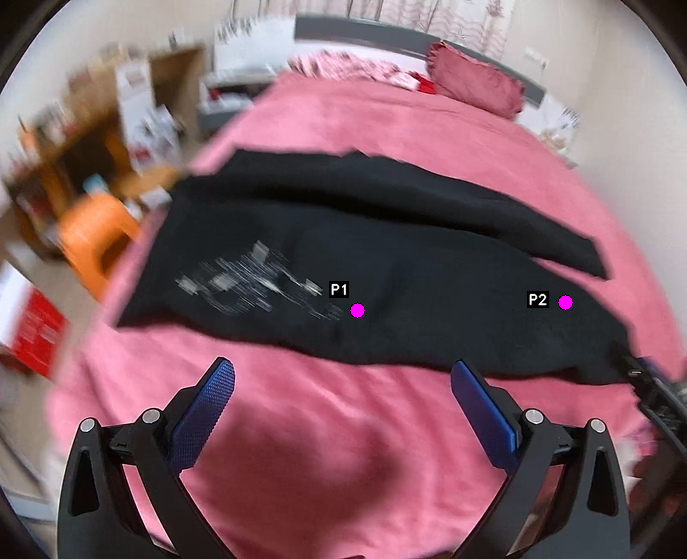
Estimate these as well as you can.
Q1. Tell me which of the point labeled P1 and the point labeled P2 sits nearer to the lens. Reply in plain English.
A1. That's the point labeled P1.

